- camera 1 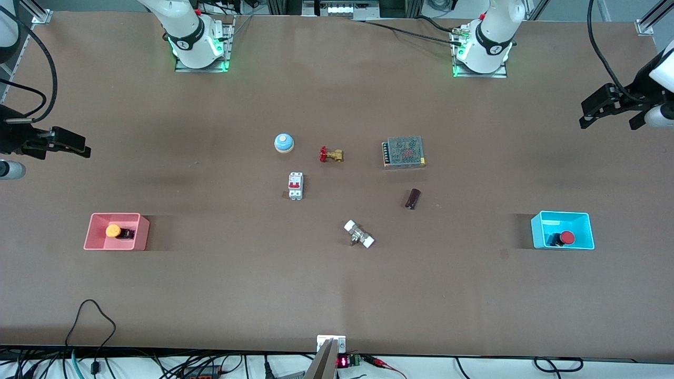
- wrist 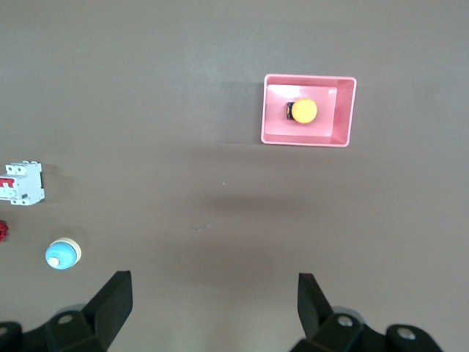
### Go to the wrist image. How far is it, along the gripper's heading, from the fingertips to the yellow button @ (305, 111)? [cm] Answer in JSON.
{"result_cm": 29.4}

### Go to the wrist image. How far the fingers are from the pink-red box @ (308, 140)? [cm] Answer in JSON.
{"result_cm": 38.8}

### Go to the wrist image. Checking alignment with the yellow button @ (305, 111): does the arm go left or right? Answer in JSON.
{"result": "right"}

